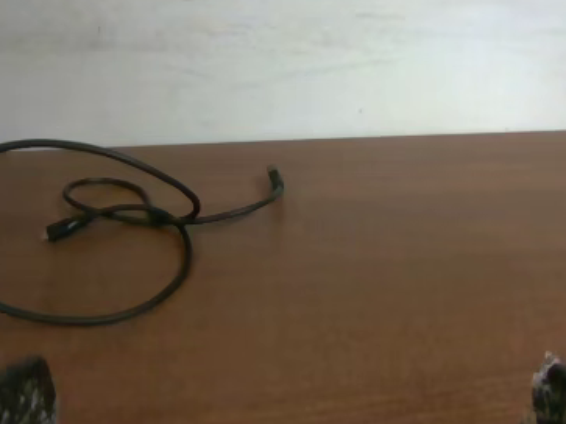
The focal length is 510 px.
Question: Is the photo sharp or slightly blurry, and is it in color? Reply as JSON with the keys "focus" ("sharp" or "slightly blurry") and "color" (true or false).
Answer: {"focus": "slightly blurry", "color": true}

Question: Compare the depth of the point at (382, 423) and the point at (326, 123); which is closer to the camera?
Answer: the point at (382, 423)

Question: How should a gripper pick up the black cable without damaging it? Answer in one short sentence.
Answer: Grip it gently and lift slowly, without yanking or sharply bending it.

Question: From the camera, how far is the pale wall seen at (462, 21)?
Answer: ~0.571 meters

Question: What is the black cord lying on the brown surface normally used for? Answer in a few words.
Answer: Connecting devices for power or data

